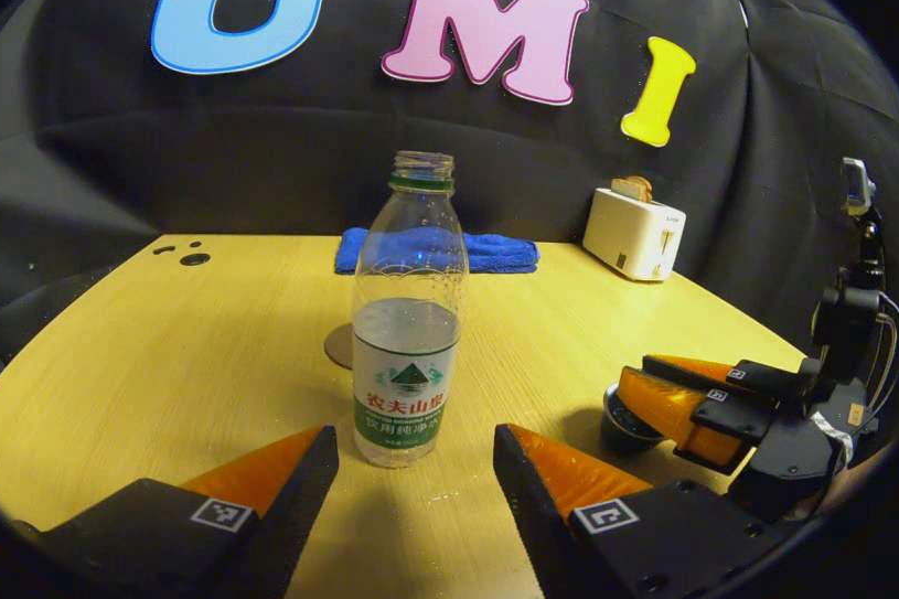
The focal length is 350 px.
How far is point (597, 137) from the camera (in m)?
0.596
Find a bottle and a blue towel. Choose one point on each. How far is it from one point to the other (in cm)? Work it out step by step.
Bottle: pixel (410, 273), depth ~ 16.4 cm
Blue towel: pixel (499, 254), depth ~ 57.0 cm
Gap across the image ~ 15.4 cm
Depth gap = 57.0 - 16.4 = 40.6 cm
Distance = sqrt(gap across the image**2 + depth gap**2) = sqrt(15.4**2 + 40.6**2) = 43.4 cm
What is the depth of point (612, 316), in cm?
45.5
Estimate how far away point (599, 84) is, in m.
0.532
